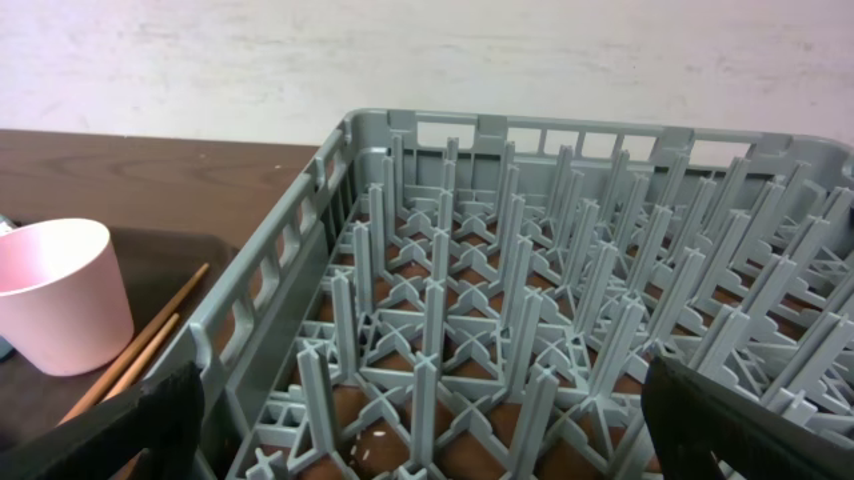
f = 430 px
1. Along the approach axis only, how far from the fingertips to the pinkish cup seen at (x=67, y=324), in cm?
about 13.9 centimeters
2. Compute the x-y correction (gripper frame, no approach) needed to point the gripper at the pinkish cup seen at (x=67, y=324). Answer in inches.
left 8.4 inches, then down 3.3 inches
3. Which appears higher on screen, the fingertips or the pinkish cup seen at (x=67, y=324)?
the pinkish cup seen at (x=67, y=324)
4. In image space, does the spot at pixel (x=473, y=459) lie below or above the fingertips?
below
